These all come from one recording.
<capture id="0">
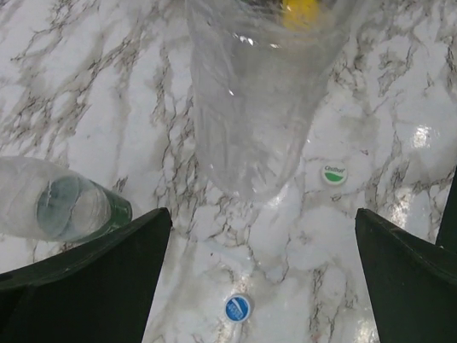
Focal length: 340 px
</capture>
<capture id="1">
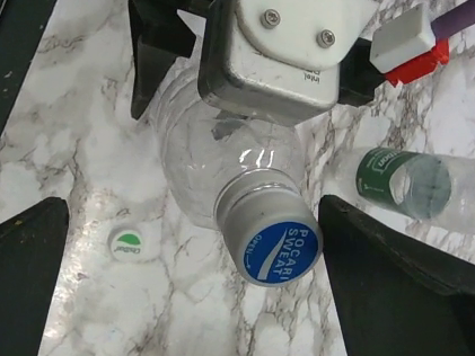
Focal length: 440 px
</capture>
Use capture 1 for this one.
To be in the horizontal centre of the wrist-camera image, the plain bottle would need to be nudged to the left.
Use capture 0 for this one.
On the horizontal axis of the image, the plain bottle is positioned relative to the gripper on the left.
